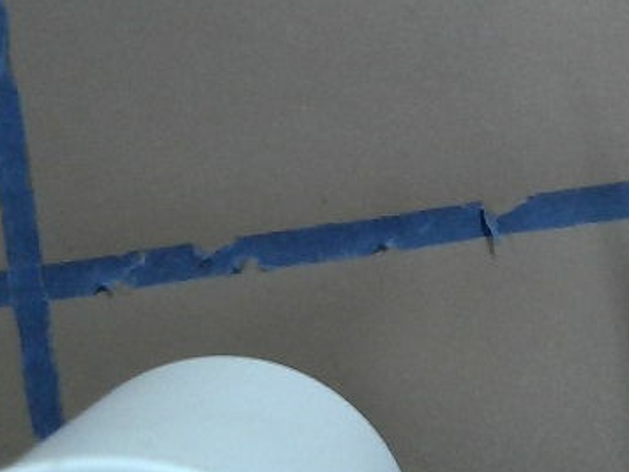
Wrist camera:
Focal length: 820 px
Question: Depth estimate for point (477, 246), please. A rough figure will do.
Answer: 0.21 metres.

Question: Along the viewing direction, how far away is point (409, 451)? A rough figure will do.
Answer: 0.22 metres.

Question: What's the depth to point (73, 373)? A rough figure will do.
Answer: 0.22 metres.

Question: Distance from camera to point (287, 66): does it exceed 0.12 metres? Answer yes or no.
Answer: Yes.

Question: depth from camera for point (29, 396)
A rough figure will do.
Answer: 0.22 metres.

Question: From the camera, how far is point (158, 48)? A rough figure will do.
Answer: 0.22 metres.

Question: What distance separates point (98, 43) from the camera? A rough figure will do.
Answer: 0.22 metres.

